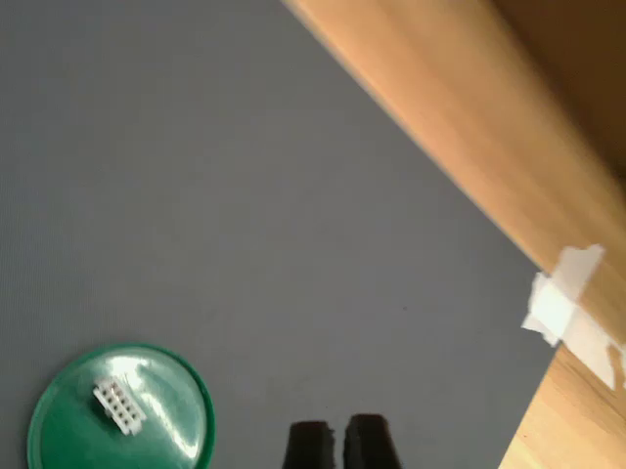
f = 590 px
How far is the terminal located at (x=118, y=406) from where the picture was taken (centimeters)? A rough figure will do.

30 cm

How far is the lid located at (x=172, y=435) from where the picture was taken (centimeters)? A rough figure will do.

30 cm

What is the real-world size of the terminal located at (x=118, y=406) at its longest (centimeters)? A rough figure will do.

3 cm

